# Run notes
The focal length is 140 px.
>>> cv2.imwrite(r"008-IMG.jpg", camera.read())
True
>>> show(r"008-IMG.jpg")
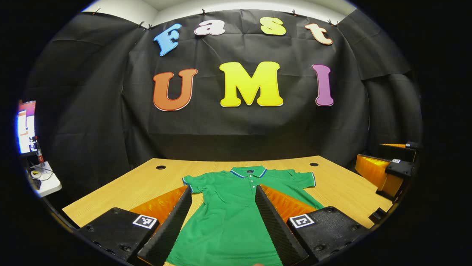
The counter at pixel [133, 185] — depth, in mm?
Roughly 393 millimeters.

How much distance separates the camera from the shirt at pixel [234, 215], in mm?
308 millimeters, roughly.

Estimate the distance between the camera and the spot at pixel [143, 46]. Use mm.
Looks like 650 millimeters.

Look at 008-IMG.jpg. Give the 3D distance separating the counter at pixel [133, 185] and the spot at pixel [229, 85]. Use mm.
I'd say 706 millimeters.

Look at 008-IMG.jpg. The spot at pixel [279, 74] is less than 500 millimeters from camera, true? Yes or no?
no

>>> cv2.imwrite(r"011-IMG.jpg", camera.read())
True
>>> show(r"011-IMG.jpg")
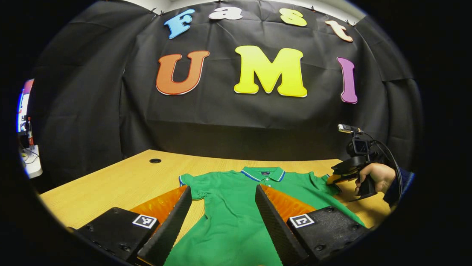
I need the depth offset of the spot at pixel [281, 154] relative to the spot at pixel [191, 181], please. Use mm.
The spot at pixel [281, 154] is 232 millimeters farther back.

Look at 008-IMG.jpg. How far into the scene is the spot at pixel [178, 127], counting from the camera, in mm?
I'd say 704 millimeters.

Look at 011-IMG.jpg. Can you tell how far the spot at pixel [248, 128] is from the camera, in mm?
I'd estimate 575 millimeters.

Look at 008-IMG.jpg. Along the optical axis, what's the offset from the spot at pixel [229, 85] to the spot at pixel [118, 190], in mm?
Around -365 millimeters, I think.

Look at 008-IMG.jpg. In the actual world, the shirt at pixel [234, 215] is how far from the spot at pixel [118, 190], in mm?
430 millimeters

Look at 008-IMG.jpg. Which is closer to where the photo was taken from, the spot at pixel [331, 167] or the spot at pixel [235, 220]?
It looks like the spot at pixel [235, 220] is nearer.

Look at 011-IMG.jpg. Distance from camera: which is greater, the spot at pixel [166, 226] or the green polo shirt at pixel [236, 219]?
Looks like the green polo shirt at pixel [236, 219].

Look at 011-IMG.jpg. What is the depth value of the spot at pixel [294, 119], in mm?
Its depth is about 549 millimeters.

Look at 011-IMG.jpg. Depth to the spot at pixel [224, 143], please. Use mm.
Roughly 602 millimeters from the viewpoint.

